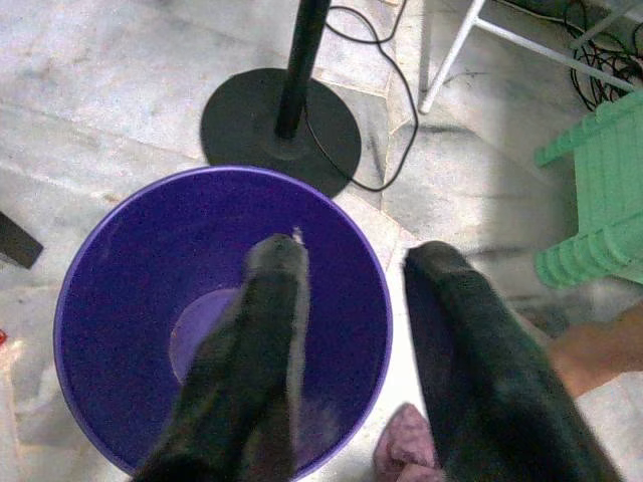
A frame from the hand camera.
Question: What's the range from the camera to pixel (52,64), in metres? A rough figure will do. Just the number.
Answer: 0.69

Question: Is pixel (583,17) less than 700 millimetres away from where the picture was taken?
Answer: no

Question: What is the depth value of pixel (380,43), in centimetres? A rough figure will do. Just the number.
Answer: 88

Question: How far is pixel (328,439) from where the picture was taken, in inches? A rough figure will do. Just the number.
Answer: 13

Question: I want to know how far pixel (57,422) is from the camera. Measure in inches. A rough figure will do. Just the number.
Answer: 20

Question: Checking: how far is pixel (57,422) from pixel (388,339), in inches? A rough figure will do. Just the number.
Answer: 17

